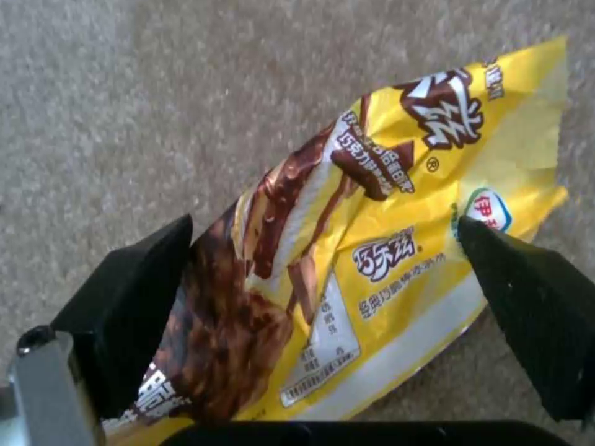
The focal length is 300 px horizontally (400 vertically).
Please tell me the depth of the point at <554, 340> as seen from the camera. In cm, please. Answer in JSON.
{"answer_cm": 7.5}

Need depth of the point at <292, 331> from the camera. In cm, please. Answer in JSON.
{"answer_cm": 11.3}

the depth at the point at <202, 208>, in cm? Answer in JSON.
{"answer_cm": 13.4}

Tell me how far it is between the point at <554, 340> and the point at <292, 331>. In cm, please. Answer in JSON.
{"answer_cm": 7.7}

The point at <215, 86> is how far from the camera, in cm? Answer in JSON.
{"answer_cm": 13.9}

